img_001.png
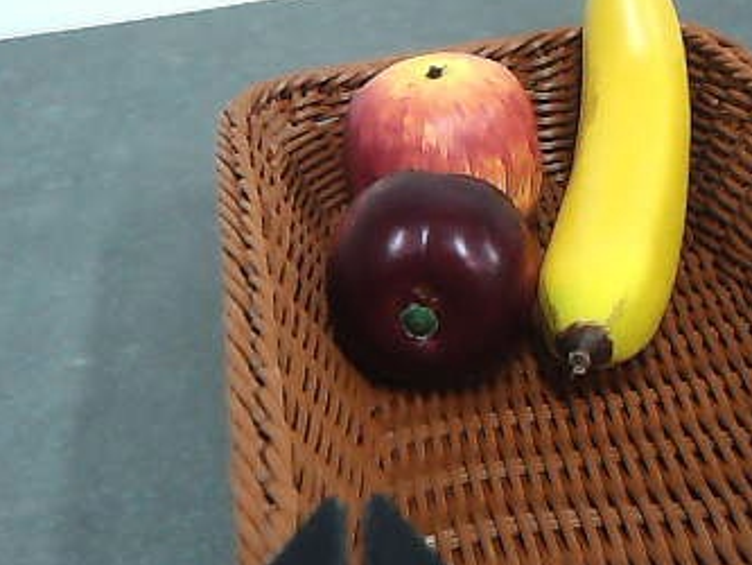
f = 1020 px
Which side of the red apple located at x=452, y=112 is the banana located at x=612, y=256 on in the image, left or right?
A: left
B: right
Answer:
B
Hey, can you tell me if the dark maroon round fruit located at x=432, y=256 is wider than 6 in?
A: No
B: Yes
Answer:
A
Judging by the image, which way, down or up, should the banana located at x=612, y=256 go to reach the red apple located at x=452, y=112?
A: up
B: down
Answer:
A
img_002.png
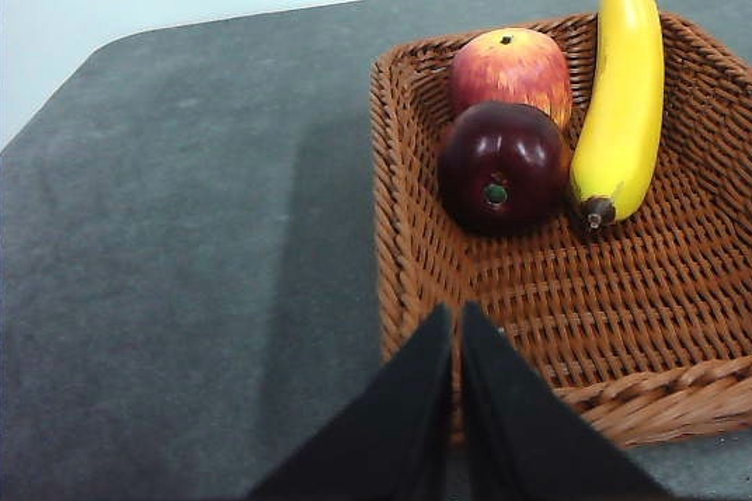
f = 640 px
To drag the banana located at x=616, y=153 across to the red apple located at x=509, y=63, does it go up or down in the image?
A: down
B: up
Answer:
B
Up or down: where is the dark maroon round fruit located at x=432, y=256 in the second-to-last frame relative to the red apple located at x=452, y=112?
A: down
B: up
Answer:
A
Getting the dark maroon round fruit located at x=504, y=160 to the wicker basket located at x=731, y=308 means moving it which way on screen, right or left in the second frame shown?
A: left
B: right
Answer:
B
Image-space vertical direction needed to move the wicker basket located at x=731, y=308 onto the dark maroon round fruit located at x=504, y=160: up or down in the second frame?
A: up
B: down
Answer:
A
